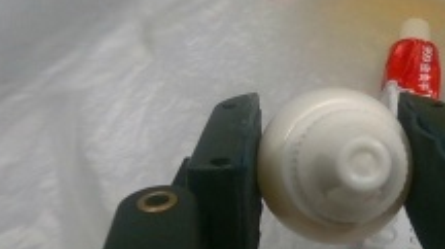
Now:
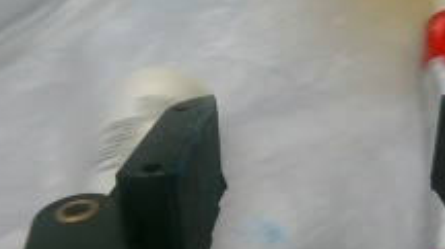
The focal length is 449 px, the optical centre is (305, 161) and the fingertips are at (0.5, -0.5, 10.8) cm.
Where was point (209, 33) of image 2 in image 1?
[193, 57]
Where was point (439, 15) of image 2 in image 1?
[401, 42]
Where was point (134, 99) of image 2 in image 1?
[122, 116]
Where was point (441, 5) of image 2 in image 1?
[405, 34]
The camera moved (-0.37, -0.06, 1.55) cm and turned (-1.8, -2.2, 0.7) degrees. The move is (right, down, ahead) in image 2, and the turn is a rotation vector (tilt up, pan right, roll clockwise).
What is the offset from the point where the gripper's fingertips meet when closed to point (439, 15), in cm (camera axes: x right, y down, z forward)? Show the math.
In image 1: (401, 42)
Lens distortion: small
Corrected for the turn = (401, 42) rotated by (1.8, 2.2, -0.7) degrees = (419, 24)
Shift in x = 419 - 439 = -20 px
Pixels from centre = 419 - 305 = 114 px
Depth = (focal length × move right - pixels from centre × move ahead) / shift = (449 × (-0.37) - 114 × 1.55) / (-20) = (-166.13 - 176.7) / (-20) = -342.83 / (-20) = 17.1 cm
Right of the camera = (x - centre x) × depth / focal length = (439 - 305) × 17.1 / 449 = 5.1 cm
Down from the camera = (y - centre y) × depth / focal length = (15 - 161) × 17.1 / 449 = -5.6 cm
From the fingertips = (right, down, depth) - fingertips = (5.1, -5.6, 17.1) - (0.5, -0.5, 10.8) = (4.6, -5.1, 6.3) cm
Between the fingers? no
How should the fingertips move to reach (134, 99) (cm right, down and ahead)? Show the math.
In image 1: (122, 116)
Lens distortion: small
Corrected for the turn = (122, 116) rotated by (1.8, 2.2, -0.7) degrees = (141, 105)
Shift in x = 141 - 134 = 7 px, too small to triangulate
Estimated depth ≈ 15.7 cm
Right of the camera = (x - centre x) × depth / focal length = (134 - 305) × 15.7 / 449 = -6.0 cm
Down from the camera = (y - centre y) × depth / focal length = (99 - 161) × 15.7 / 449 = -2.2 cm
From the fingertips = (right, down, depth) - fingertips = (-6.0, -2.2, 15.7) - (0.5, -0.5, 10.8) = (-6.5, -1.7, 4.9) cm
Between the fingers? no
